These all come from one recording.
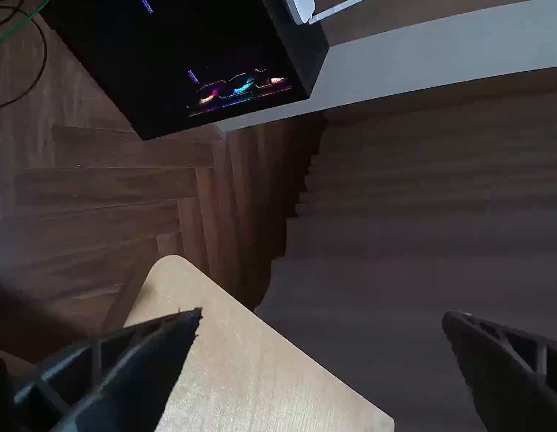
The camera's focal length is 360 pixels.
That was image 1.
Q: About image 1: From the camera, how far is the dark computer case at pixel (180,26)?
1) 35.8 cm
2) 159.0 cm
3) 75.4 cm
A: 3)
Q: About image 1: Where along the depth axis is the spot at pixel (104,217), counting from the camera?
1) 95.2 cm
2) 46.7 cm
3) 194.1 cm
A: 1)
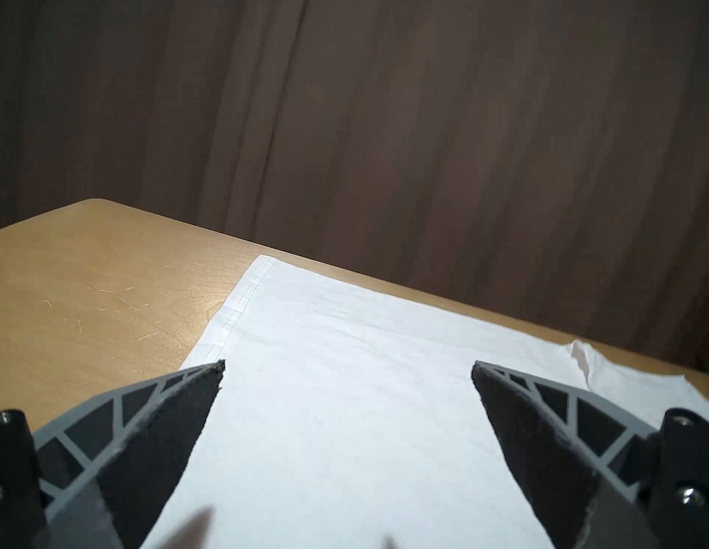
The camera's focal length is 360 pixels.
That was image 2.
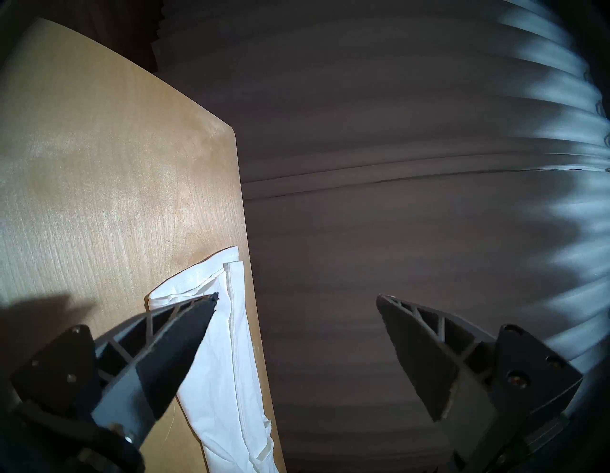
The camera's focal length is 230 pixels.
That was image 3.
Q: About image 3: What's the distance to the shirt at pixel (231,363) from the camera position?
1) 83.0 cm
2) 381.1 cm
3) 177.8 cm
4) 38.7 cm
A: 4)
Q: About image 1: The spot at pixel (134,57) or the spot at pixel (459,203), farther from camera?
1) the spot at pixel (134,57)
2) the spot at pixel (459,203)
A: 2)
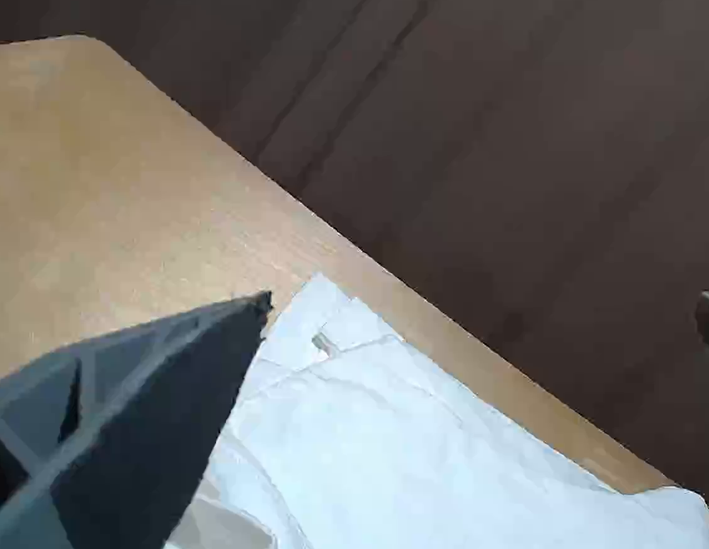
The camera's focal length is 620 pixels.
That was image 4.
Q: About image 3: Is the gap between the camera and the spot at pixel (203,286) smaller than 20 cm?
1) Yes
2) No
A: 2)
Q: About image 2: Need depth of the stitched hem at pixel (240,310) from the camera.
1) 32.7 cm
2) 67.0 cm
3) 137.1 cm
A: 1)
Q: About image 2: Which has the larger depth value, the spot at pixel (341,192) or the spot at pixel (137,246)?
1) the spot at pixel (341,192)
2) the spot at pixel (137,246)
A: 1)
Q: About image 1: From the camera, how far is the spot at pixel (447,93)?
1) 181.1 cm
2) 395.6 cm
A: 1)
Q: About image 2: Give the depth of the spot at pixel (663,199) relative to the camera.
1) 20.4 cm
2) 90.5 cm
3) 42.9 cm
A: 2)
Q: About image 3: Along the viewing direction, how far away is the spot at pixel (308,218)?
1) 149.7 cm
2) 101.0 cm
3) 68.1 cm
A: 2)
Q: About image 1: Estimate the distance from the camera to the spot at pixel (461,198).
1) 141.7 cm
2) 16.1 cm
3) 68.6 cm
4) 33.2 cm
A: 1)
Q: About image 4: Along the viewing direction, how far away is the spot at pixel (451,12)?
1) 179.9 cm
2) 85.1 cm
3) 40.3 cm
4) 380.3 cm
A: 2)
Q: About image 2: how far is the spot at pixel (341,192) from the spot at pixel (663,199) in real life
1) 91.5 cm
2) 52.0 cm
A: 1)
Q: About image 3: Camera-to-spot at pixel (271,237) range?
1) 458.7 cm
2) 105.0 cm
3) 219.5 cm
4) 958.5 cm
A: 2)
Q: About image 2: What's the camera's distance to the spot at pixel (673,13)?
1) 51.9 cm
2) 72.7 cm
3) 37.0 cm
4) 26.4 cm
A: 2)
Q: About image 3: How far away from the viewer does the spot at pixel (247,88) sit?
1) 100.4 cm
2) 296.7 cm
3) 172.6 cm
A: 1)
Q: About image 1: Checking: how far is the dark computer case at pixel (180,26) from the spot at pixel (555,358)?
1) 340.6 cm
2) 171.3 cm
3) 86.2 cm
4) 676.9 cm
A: 3)
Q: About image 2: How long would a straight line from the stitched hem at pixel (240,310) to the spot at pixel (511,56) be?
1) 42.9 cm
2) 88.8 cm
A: 2)
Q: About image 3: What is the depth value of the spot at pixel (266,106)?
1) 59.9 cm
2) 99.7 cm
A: 2)
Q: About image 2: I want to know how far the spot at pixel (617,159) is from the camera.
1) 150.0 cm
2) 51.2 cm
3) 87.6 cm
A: 3)
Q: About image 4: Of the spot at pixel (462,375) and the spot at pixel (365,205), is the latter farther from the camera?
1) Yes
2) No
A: 1)
